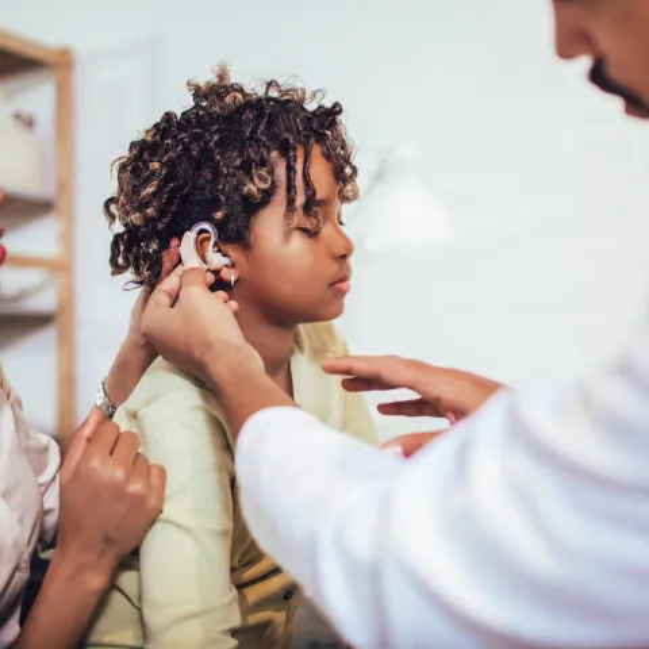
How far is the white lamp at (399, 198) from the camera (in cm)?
102.6
